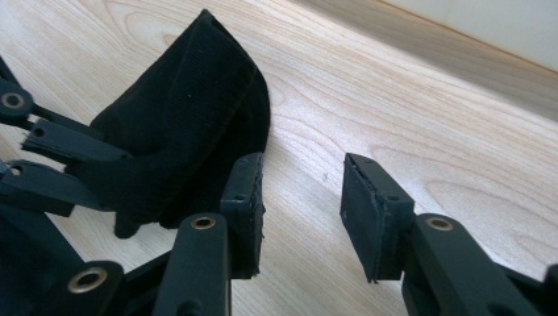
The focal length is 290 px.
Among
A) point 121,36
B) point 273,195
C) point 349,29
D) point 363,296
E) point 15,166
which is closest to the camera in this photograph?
point 15,166

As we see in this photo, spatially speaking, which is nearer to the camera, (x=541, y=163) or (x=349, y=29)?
(x=541, y=163)

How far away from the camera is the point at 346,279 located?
0.12 m

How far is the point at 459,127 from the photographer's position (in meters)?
0.14

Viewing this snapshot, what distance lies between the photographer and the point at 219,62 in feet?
0.34

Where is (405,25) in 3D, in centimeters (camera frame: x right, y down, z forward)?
(7.1, -7.4, 15.9)

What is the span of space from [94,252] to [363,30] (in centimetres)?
19.1

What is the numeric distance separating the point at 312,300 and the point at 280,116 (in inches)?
3.58

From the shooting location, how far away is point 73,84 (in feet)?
0.64

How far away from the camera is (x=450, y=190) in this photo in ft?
0.42

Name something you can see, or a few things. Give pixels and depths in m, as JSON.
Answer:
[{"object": "cloth", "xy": [191, 132], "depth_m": 0.107}]

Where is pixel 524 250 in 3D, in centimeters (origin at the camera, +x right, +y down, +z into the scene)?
(9.9, 3.7, 11.4)

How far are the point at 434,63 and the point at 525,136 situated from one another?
5.3 centimetres

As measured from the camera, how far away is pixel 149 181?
0.10 m

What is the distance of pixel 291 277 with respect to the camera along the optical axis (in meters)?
0.13

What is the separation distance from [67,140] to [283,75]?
0.11m

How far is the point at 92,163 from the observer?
101 millimetres

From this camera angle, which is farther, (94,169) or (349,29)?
(349,29)
